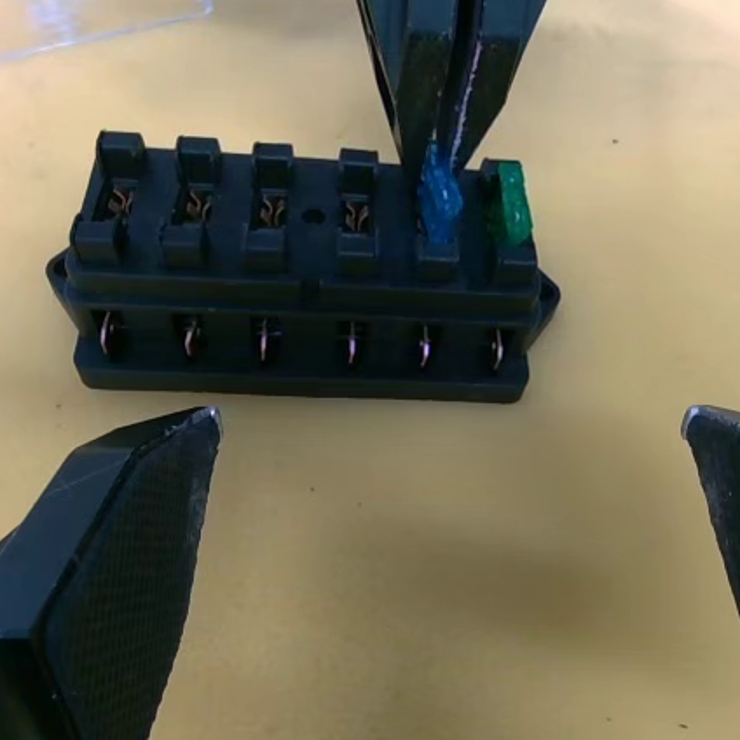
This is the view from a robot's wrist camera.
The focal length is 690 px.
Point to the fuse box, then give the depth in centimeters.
(304, 290), 12.7 cm
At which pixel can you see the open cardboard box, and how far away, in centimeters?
I'd need a view that shows the open cardboard box, and this one doesn't.
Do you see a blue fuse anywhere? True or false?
True.
